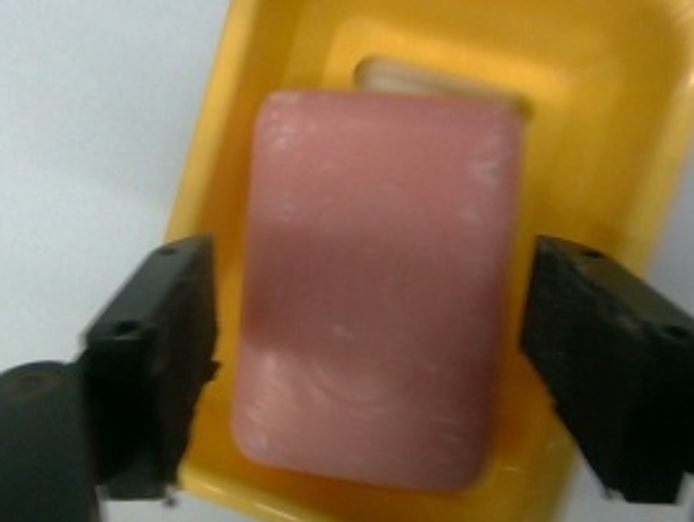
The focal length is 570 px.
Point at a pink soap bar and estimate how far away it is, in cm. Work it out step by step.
Pixel: (377, 293)
Endpoints: (362, 480), (391, 90)
Size in the image = sqrt((391 - 362)^2 + (480 - 90)^2) = 391 px
True size: about 6.3 cm
Depth = focal length * true size / size in the image = 570 * 6.3 / 391 = 9.2 cm
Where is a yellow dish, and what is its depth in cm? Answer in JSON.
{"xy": [663, 84], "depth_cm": 10.6}
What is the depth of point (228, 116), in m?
0.117
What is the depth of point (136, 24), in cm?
15.4
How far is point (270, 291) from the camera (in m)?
0.092
